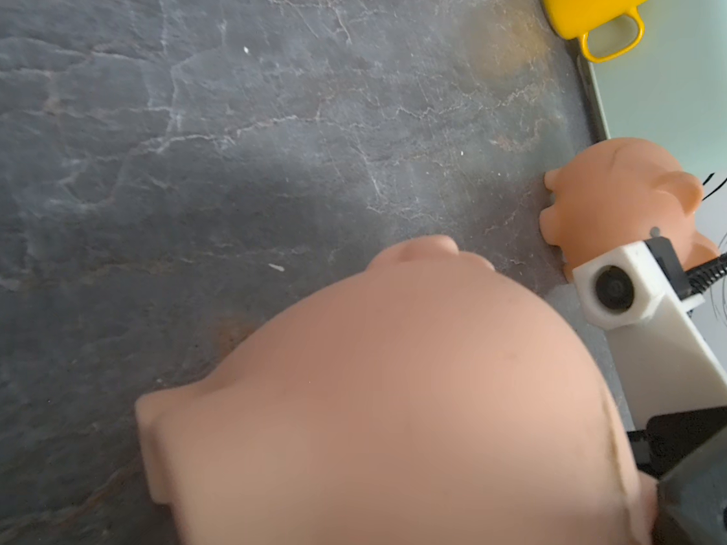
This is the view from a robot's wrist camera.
Looking through the camera, the surface at (13,52) is about 117 mm away.
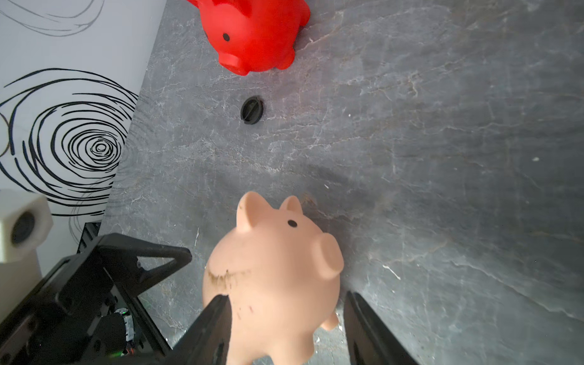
Looking through the camera, the surface at (246,356) is about 140 mm away.
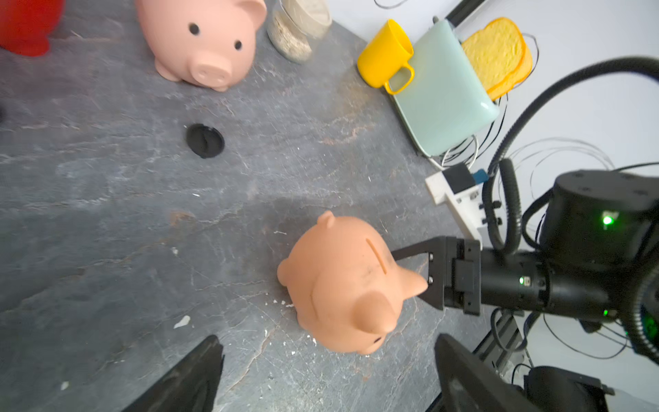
Looking through the camera, the surface at (151,359) is about 166 mm away.
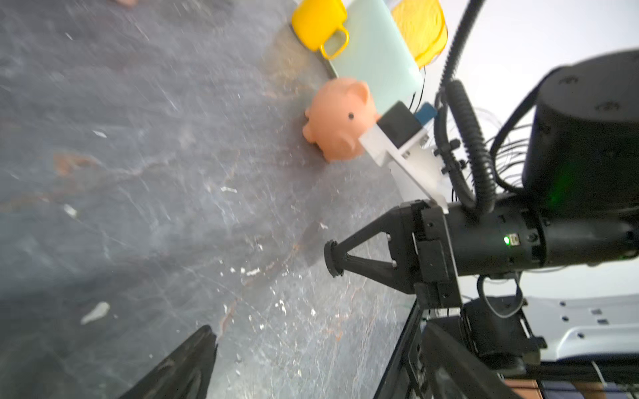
Looking through the camera, the surface at (111,31) is about 179 mm away.
